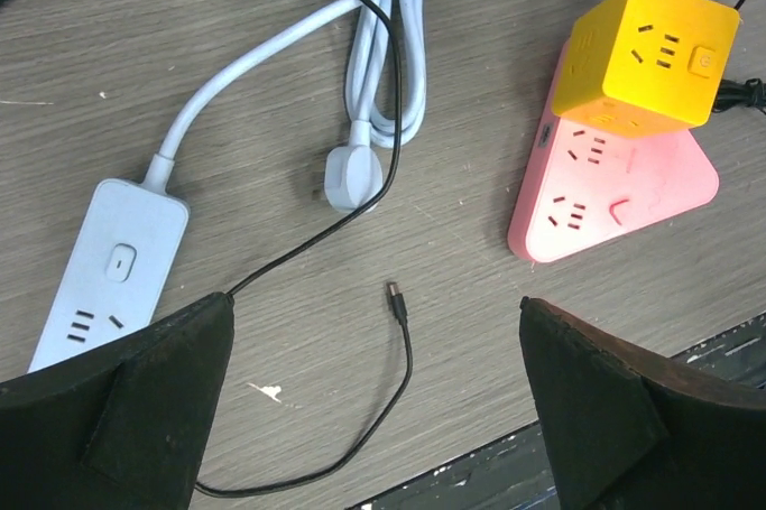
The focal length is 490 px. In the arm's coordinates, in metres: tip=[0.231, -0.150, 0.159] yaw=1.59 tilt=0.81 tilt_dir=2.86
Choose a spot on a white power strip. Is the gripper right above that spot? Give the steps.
White power strip: at (134, 223)
Spot straight below the gripper: (306, 248)
Error right in the image ≈ -0.087 m
Error up in the image ≈ 0.018 m
Image right, in the arm's axes = (cos(yaw), sin(yaw)) = (cos(1.59), sin(1.59)) = (-0.019, 1.000)
Image up, in the arm's axes = (-sin(yaw), cos(yaw)) = (-1.000, -0.019)
Move = error right × image right + error up × image up = -0.087 × (-0.019, 1.000) + 0.018 × (-1.000, -0.019) = (-0.016, -0.087) m
Goal = tip + move = (0.231, -0.150) + (-0.016, -0.087) = (0.215, -0.237) m
Distance to move = √((-0.016)² + (-0.087)²) = 0.088 m
Lined up (within 0.02 m)? 0.088 ≥ 0.02, so no
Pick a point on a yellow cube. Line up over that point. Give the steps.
Yellow cube: at (652, 38)
Spot straight below the gripper: (306, 248)
Error right in the image ≈ 0.155 m
Error up in the image ≈ 0.107 m
Image right, in the arm's axes = (cos(yaw), sin(yaw)) = (cos(1.59), sin(1.59)) = (-0.019, 1.000)
Image up, in the arm's axes = (-sin(yaw), cos(yaw)) = (-1.000, -0.019)
Move = error right × image right + error up × image up = 0.155 × (-0.019, 1.000) + 0.107 × (-1.000, -0.019) = (-0.110, 0.153) m
Goal = tip + move = (0.231, -0.150) + (-0.110, 0.153) = (0.121, 0.003) m
Distance to move = √((-0.110)² + 0.153²) = 0.188 m
Lined up already (within 0.02 m)? 0.188 ≥ 0.02, so no
